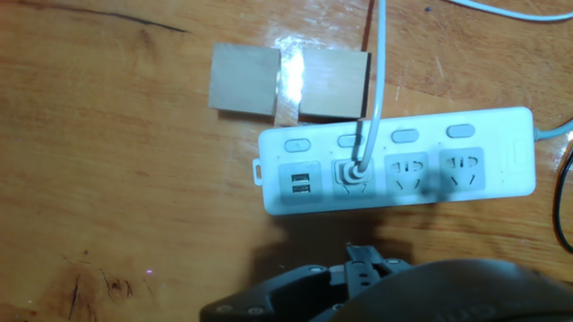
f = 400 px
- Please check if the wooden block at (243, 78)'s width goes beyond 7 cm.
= No.
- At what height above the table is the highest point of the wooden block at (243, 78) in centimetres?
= 5.4
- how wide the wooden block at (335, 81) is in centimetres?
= 4.6
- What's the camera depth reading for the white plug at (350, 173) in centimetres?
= 30.6
